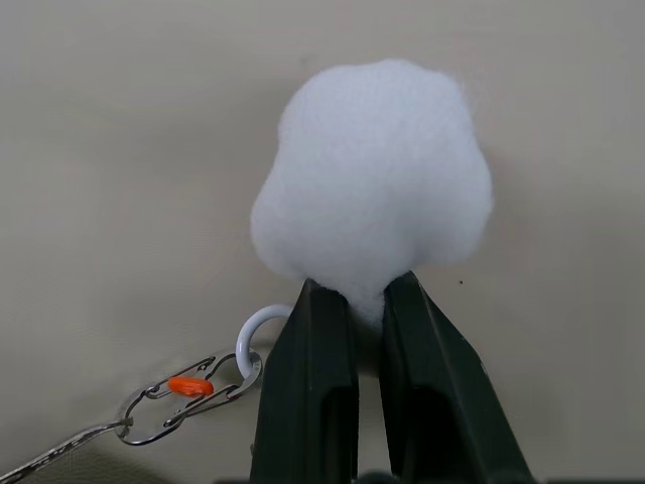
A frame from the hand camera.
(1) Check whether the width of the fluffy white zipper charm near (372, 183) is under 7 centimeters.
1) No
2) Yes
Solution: 2
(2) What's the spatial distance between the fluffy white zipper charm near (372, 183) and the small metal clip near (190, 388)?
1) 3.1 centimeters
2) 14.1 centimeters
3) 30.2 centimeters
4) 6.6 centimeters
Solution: 4
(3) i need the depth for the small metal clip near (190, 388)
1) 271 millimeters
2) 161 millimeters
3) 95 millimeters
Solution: 3
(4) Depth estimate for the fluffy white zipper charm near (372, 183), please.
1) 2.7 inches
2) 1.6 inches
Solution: 1
